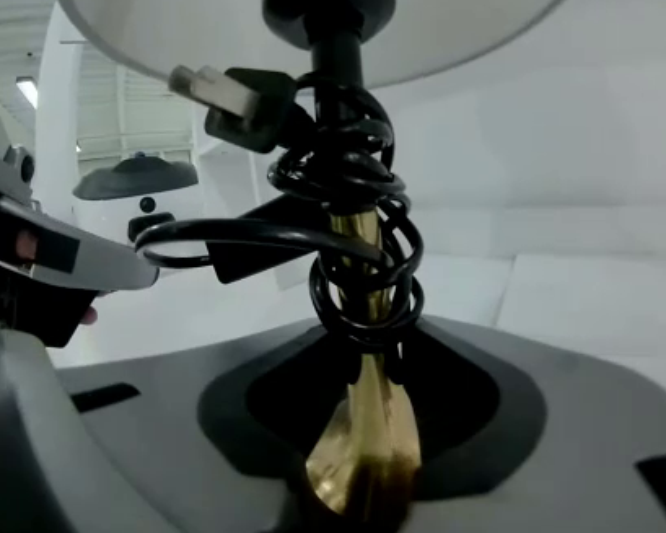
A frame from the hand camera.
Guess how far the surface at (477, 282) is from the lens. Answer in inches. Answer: About 12.4 inches
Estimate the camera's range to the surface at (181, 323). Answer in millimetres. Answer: About 346 millimetres
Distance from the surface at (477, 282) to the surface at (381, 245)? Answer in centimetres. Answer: About 29.1 centimetres
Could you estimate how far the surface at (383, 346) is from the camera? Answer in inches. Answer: About 3.9 inches
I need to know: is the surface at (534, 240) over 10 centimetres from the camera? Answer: Yes
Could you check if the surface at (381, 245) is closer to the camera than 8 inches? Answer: Yes
